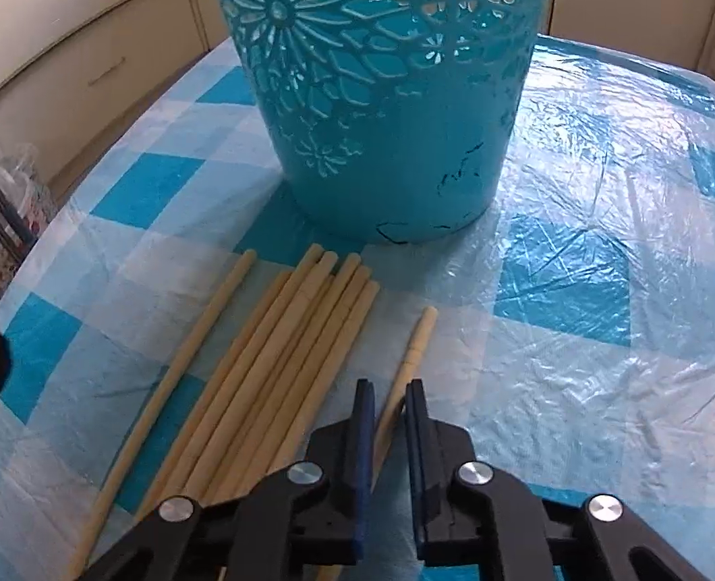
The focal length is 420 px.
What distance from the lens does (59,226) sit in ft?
0.659

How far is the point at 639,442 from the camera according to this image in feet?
0.350

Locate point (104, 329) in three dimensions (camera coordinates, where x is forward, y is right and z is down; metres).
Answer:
(0.156, -0.110, 0.017)

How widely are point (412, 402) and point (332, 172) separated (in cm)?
8.1

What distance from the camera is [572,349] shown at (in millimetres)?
131

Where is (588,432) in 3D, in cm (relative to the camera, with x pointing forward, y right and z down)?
(11.2, 7.3, 4.6)

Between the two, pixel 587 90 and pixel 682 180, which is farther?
pixel 587 90

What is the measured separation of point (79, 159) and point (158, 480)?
1216mm

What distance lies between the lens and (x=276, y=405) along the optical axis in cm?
12.9

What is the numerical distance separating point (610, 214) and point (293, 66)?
0.495 feet

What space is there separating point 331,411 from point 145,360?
0.255 feet

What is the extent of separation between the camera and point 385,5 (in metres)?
0.083

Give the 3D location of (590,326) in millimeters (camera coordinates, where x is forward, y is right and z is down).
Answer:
(135, 85, 13)

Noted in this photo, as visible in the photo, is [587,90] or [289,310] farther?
[587,90]

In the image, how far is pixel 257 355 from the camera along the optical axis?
0.141m

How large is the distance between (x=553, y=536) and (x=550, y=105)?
0.789ft

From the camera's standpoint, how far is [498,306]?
14.5cm

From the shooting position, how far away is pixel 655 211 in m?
0.163

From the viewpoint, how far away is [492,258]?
15.8 cm

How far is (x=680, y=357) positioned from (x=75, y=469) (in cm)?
23.3

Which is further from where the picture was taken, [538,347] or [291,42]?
[538,347]

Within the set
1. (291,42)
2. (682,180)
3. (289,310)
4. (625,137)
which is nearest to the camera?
(291,42)

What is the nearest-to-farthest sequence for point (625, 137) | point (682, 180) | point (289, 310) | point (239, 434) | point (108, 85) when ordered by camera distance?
1. point (239, 434)
2. point (289, 310)
3. point (682, 180)
4. point (625, 137)
5. point (108, 85)
